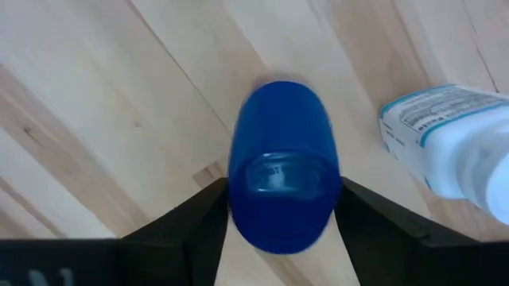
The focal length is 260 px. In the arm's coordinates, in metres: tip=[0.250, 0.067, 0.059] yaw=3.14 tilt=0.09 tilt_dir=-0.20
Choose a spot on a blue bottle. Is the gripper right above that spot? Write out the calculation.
Blue bottle: at (282, 168)
Where the gripper would land: (284, 187)
Error right in the picture ≈ -0.002 m
Error up in the picture ≈ 0.019 m
Picture right, in the arm's axes = (cos(yaw), sin(yaw)) = (cos(3.14), sin(3.14)) = (-1.000, 0.002)
Picture up, in the arm's axes = (-sin(yaw), cos(yaw)) = (-0.002, -1.000)
Move = error right × picture right + error up × picture up = -0.002 × (-1.000, 0.002) + 0.019 × (-0.002, -1.000) = (0.002, -0.019) m
New position = tip + move = (0.250, 0.067) + (0.002, -0.019) = (0.252, 0.048) m
Length of the move = √(0.002² + (-0.019)²) = 0.019 m
Lined up (within 0.02 m)? 0.019 < 0.02, so yes
